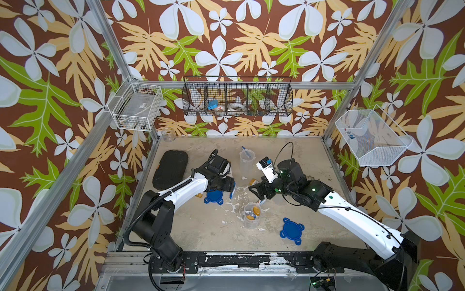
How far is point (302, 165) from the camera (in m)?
1.08
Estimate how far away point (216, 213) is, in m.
0.90
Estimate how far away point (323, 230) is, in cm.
84.7
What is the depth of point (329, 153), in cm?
120.1
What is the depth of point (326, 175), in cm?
104.1
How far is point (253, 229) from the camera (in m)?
0.85
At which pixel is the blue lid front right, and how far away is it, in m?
(292, 230), 0.840 m
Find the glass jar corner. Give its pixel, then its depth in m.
(169, 134), 1.247 m
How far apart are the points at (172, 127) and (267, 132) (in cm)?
66.1
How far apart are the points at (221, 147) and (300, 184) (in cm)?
69.9
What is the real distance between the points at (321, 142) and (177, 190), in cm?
106.6
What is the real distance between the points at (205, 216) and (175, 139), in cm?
59.9
